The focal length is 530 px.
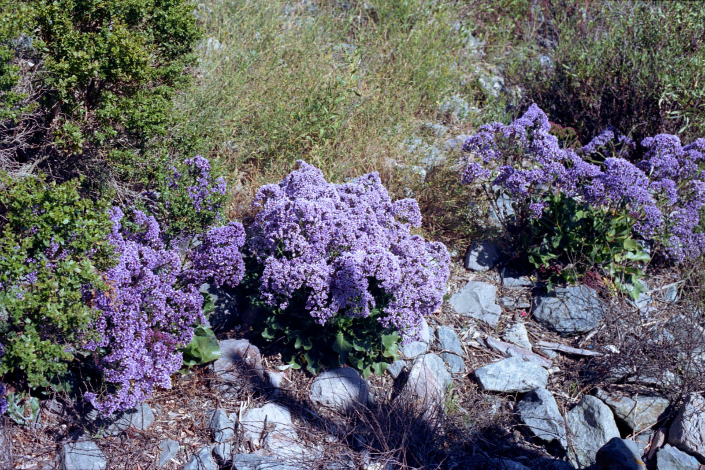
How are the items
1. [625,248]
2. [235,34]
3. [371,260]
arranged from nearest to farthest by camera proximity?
[371,260] → [625,248] → [235,34]

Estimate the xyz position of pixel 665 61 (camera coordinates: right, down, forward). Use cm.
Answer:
(340, -189, 572)

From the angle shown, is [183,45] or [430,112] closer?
[183,45]

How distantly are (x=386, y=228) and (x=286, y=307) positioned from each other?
934 millimetres

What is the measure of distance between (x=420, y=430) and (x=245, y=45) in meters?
4.75

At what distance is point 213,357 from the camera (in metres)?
3.48

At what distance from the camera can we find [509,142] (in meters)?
4.83

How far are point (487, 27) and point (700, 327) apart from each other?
527 centimetres

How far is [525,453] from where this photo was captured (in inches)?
140

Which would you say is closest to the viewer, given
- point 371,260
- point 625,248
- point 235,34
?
point 371,260

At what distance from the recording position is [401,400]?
3486mm

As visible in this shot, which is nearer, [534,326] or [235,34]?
[534,326]

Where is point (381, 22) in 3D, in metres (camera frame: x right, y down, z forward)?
(0.40, -2.92, 7.22)

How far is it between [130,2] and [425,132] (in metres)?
3.41

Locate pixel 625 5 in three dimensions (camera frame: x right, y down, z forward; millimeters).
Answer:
(3791, -3198, 7305)

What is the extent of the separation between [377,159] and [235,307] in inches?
83.4

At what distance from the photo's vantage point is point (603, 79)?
6059 mm

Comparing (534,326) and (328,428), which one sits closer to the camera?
(328,428)

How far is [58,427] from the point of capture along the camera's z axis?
3.00m

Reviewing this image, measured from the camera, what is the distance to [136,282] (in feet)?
10.2

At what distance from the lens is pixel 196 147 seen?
4078mm

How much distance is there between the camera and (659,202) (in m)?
5.06

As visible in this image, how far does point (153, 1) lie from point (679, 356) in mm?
4842
